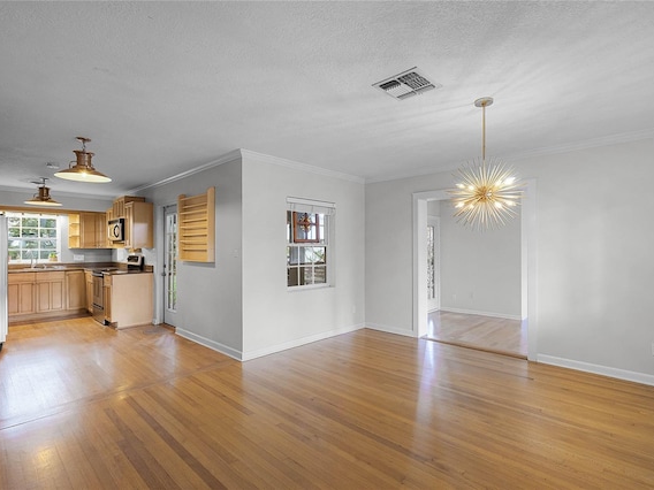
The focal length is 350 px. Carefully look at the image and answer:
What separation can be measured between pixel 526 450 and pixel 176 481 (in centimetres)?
222

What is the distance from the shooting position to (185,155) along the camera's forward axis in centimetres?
434

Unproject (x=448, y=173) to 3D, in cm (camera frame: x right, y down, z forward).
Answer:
(172, -101, 484)

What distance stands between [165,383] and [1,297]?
3.13 metres

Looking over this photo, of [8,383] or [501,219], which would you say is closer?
[8,383]

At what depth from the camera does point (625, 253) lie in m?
3.47

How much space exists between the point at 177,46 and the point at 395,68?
1.29m

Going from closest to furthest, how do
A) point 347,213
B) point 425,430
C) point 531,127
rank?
1. point 425,430
2. point 531,127
3. point 347,213

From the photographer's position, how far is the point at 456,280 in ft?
23.5

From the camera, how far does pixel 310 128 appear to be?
3346 millimetres

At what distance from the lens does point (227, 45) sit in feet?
6.47

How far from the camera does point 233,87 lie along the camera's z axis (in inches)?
98.3

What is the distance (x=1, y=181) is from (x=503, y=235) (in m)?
8.82

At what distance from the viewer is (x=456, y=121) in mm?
3120

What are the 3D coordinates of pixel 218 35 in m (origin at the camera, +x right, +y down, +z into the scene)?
(-0.58, -1.12, 1.88)

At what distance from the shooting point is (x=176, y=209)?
5907 millimetres

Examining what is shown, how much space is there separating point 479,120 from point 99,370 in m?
4.69

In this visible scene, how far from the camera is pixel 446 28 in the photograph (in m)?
1.79

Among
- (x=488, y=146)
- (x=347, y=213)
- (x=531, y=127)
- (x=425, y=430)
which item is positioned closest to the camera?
(x=425, y=430)

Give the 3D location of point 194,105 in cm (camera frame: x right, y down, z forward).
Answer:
(-105, -111, 281)

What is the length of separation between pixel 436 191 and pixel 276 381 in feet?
10.9

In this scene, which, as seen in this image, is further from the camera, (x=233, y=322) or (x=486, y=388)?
(x=233, y=322)

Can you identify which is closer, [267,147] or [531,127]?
[531,127]
